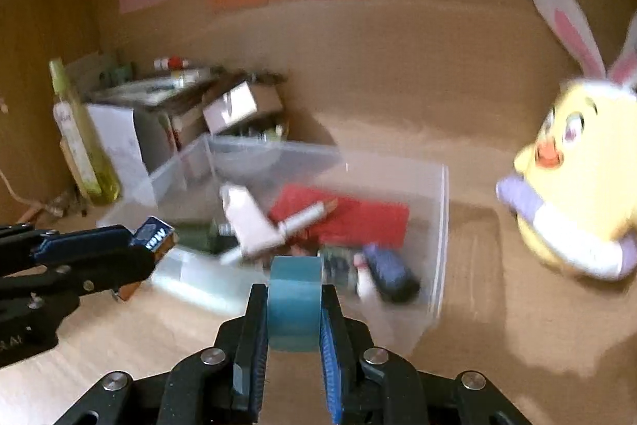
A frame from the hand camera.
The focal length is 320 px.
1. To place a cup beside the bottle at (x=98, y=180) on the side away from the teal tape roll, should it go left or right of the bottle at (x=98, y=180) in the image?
left
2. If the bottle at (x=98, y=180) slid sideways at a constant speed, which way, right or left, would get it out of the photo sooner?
left
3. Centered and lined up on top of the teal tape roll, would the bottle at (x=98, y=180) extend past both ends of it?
yes
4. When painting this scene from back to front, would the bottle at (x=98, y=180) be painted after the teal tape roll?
no
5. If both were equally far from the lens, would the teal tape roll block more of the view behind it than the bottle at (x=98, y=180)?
no
